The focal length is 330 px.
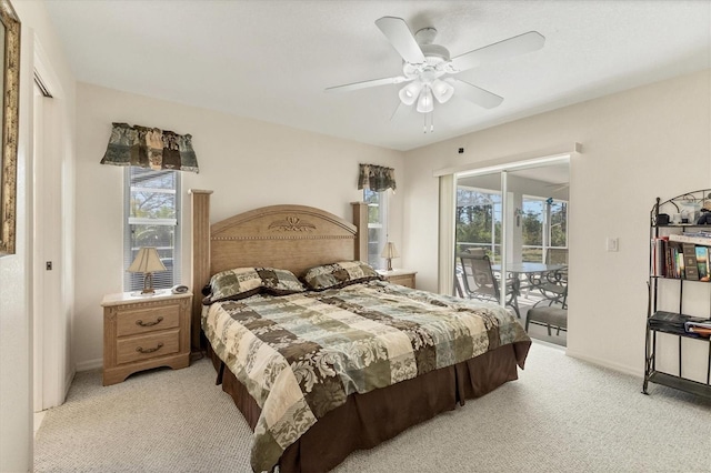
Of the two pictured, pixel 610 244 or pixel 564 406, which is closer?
pixel 564 406

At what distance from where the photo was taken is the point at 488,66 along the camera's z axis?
8.54 feet

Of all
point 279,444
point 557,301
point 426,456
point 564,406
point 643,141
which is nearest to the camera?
point 279,444

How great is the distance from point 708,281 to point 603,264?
773mm

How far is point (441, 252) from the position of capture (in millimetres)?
4766

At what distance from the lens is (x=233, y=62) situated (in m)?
2.57

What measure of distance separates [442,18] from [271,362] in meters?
2.25

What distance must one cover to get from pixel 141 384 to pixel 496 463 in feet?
8.72

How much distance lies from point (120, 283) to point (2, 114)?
2.26 m

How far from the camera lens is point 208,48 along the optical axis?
2371 mm

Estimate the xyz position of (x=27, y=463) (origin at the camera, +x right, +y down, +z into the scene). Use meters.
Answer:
(-1.60, 1.10, 1.62)

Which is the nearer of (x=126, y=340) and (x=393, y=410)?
(x=393, y=410)

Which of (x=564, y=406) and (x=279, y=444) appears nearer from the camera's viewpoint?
(x=279, y=444)

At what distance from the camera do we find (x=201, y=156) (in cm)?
354

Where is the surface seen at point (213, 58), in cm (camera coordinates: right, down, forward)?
(-106, -134, 251)

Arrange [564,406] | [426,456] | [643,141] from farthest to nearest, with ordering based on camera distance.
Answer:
[643,141] > [564,406] > [426,456]

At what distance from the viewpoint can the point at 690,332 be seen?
240 centimetres

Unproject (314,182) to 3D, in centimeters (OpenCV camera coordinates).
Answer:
(-53, -70, 436)

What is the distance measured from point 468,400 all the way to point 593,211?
7.15 feet

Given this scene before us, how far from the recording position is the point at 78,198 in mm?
2961

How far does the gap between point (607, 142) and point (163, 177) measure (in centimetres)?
432

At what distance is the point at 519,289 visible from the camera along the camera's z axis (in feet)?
13.4

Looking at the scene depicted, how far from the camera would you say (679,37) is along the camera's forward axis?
218 cm
